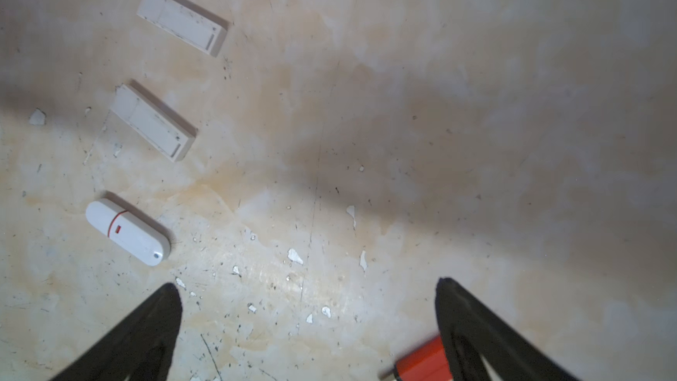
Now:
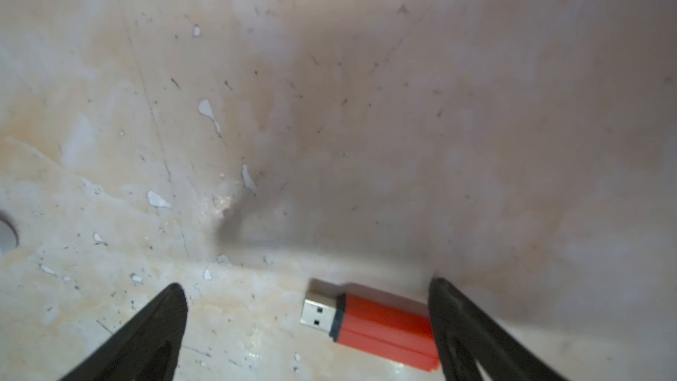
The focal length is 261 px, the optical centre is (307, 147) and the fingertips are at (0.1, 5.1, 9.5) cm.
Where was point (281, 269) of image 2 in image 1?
[366, 328]
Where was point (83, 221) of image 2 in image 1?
[230, 255]
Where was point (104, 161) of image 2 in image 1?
[268, 220]
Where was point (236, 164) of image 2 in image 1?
[358, 249]
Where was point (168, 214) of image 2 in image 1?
[298, 268]
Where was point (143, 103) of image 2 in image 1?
[311, 195]
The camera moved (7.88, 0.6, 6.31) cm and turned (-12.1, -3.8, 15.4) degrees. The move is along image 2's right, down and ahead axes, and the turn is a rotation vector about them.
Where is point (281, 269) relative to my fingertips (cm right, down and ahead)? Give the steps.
Match in image 1: (366, 328)
Lens distortion: small
With the camera's turn undone = (366, 328) rotated by (12.1, 3.8, -15.4) degrees = (413, 238)
Parallax in x = 413 − 281 = 132 px
Pixels from centre = 413 − 307 = 106 px
Depth = (focal length × move right − pixels from centre × move ahead) ÷ parallax = (261 × 7.88 − 106 × 6.31) ÷ 132 = (2056.68 − 668.86) ÷ 132 = 1387.82 ÷ 132 = 10.5 cm
Right of the camera ≈ -1.0 cm
Down from the camera ≈ 4.6 cm
From the fingertips = (right, down, depth) − fingertips = (-1.0, 4.6, 10.5) − (0.1, 5.1, 9.5) = (-1.1, -0.5, 1.0) cm
Between the fingers? maybe
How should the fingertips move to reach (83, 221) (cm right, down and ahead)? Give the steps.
Match in image 1: (230, 255)
Lens distortion: small
With the camera's turn undone = (230, 255) rotated by (12.1, 3.8, -15.4) degrees = (275, 207)
Parallax in x = 275 − 83 = 192 px
Pixels from centre = 275 − 307 = -32 px
Depth = (focal length × move right − pixels from centre × move ahead) ÷ parallax = (261 × 7.88 − (-32) × 6.31) ÷ 192 = (2056.68 − (-201.92)) ÷ 192 = 2258.6 ÷ 192 = 11.8 cm
Right of the camera ≈ -10.2 cm
Down from the camera ≈ 3.1 cm
From the fingertips = (right, down, depth) − fingertips = (-10.2, 3.1, 11.8) − (0.1, 5.1, 9.5) = (-10.3, -2.0, 2.3) cm
Between the fingers? no
